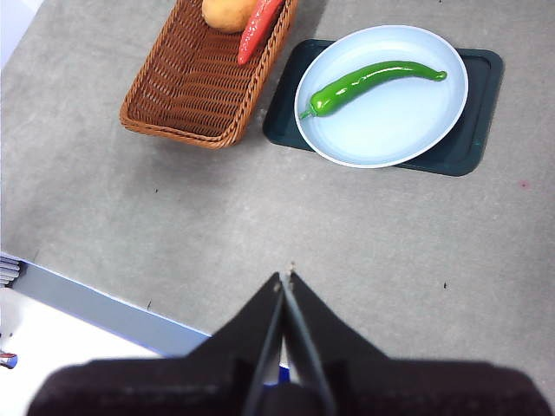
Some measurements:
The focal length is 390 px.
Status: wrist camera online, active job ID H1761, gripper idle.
Question: what depth is the plate at pixel x=408, y=129 at
Answer: About 17.9 inches.

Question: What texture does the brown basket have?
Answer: A woven, wicker-like texture

Question: What distance is the spot at pixel x=429, y=355 from the camera at?
Answer: About 14.8 inches.

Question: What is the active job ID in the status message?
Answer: The active job ID is H1761.

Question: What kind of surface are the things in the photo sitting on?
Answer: They are sitting on a flat, grey surface with a few small marks.

Question: Please tell me the depth of the spot at pixel x=414, y=113 as seen from the camera.
Answer: About 18.1 inches.

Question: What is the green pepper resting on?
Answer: The green pepper is resting on a light blue plate.

